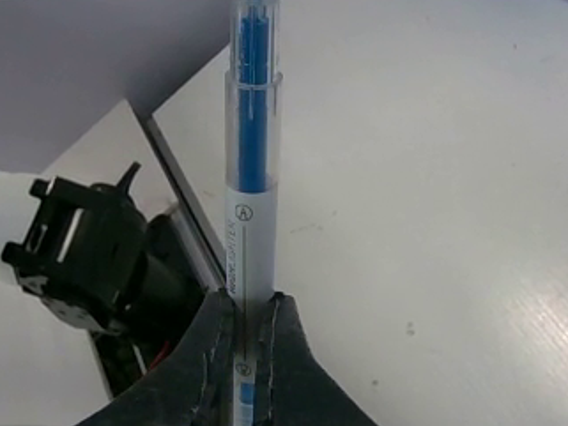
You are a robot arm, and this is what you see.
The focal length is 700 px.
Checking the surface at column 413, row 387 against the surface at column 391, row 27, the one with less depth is the surface at column 413, row 387.
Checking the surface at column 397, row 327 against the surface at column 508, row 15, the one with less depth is the surface at column 397, row 327.
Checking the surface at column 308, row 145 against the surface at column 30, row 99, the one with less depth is the surface at column 308, row 145.
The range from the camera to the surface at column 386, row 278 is 463 mm.
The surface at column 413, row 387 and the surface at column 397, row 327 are 41 mm apart.
